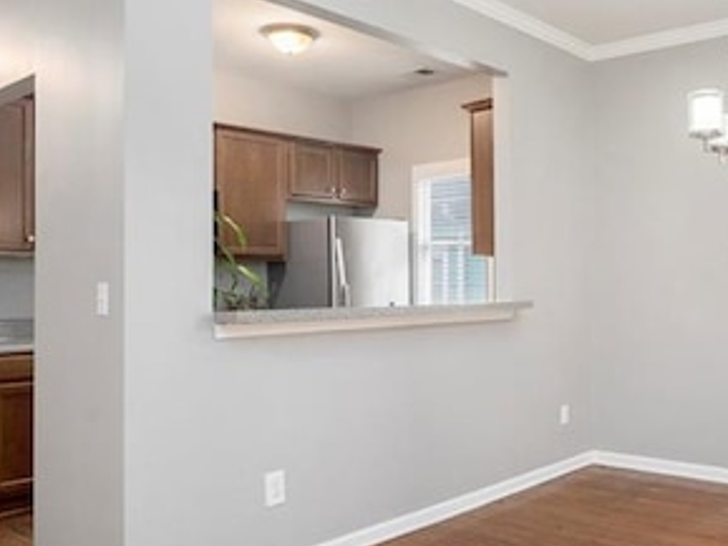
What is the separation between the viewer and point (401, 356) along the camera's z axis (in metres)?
3.81

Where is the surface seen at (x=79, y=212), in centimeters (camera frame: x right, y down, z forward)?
(-104, -23, 319)

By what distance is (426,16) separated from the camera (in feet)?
12.9

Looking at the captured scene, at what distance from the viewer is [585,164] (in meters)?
4.97

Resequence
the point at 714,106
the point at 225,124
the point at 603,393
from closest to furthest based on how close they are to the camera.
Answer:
the point at 714,106 < the point at 603,393 < the point at 225,124

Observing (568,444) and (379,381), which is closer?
(379,381)

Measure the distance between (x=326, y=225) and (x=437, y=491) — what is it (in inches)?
99.2

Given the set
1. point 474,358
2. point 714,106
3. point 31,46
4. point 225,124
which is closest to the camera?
point 714,106

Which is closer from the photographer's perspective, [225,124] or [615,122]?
[615,122]

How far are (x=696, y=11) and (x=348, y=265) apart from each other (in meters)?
2.99

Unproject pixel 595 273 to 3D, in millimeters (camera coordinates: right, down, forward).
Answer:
(1559, 0, 4978)

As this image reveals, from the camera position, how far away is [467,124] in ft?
19.8

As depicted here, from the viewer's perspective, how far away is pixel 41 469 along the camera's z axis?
3416 millimetres

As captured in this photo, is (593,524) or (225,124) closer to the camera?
(593,524)

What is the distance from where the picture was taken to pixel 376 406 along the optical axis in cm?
369

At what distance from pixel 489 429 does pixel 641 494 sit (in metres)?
0.95

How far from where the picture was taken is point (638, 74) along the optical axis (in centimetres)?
476

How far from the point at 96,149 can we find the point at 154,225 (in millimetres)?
373

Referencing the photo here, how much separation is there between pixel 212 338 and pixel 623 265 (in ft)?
9.31

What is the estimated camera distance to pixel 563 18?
4.47m

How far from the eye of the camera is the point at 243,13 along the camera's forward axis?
4.66 meters

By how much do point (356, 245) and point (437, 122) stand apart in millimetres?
1254

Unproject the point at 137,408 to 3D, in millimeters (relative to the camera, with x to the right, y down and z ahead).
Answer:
(-763, 478, 2914)
